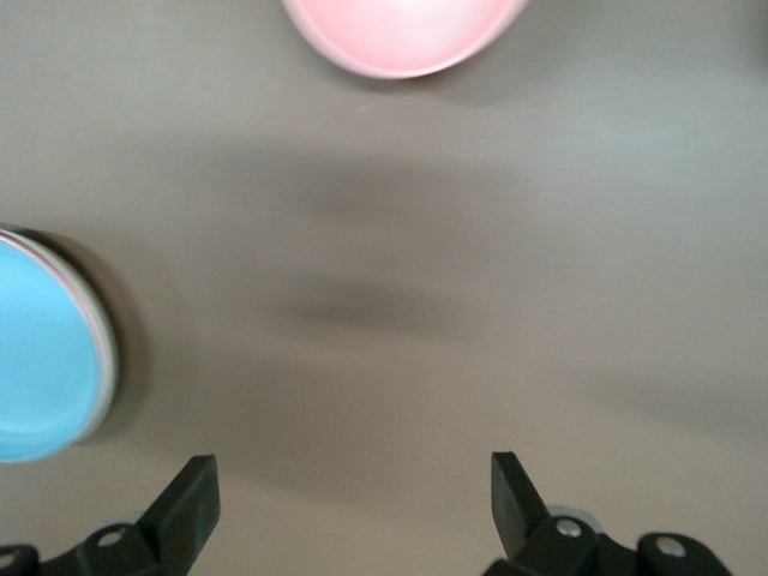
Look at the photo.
the blue plate at pixel (37, 360) left/right of gripper = left
the blue plate at pixel (37, 360) forward offset from the fingertips along the tool axis (centimeters) = 23.0
